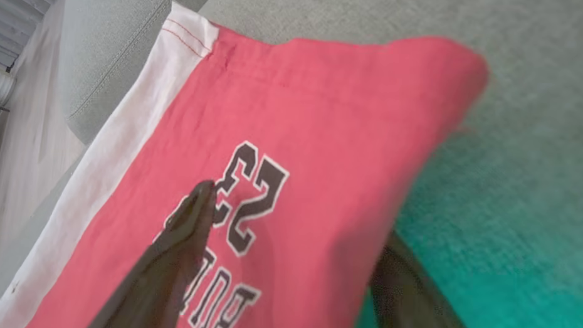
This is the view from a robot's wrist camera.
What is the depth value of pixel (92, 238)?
Estimated at 145 mm.
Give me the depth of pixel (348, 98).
91 mm.
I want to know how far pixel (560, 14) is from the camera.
Pixel (560, 14) sits about 82 mm away.
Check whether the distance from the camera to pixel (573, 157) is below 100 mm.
yes
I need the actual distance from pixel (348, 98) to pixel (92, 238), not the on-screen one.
They're about 138 mm apart.
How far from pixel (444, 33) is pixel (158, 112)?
~125 mm
